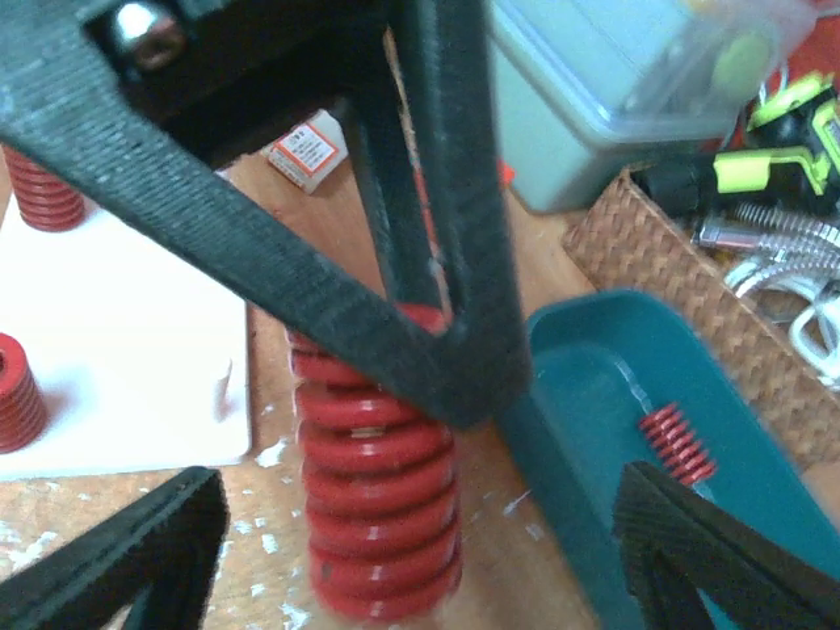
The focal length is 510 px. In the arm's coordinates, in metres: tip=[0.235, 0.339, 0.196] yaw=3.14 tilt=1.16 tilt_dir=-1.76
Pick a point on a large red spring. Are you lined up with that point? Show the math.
Large red spring: pixel (381, 486)
Where the gripper would land if lowered vertically: (420, 488)
Offset right in the picture ≈ -0.011 m
Offset up in the picture ≈ -0.005 m
Picture right, in the arm's axes = (cos(yaw), sin(yaw)) = (cos(3.14), sin(3.14)) = (-1.000, 0.002)
Picture up, in the arm's axes = (-sin(yaw), cos(yaw)) = (-0.002, -1.000)
Move = offset right · picture right + offset up · picture up = -0.011 · (-1.000, 0.002) + (-0.005) · (-0.002, -1.000) = (0.011, 0.005) m
New position = tip + move = (0.235, 0.339) + (0.011, 0.005) = (0.246, 0.344) m
Distance to move = √(0.011² + 0.005²) = 0.012 m
Lined up (within 0.02 m)? 0.012 < 0.02, so yes
